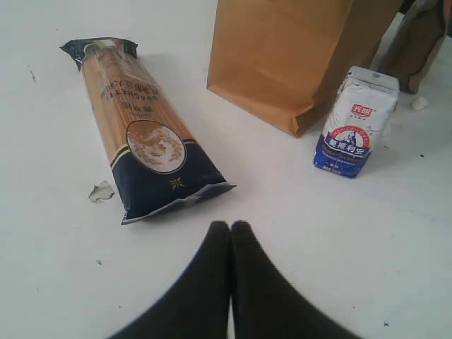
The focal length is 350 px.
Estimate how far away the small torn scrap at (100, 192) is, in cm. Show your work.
True size ≈ 2.0 cm
Endpoints: (89, 198), (111, 188)
Apparent size = √((111 - 89)² + (198 - 188)²) = 24 px
Distance from the camera = focal length × true size / apparent size = 350 × 2.0 / 24 = 29.2 cm
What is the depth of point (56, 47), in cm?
48.3
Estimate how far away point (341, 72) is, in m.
0.401
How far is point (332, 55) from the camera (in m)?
0.335
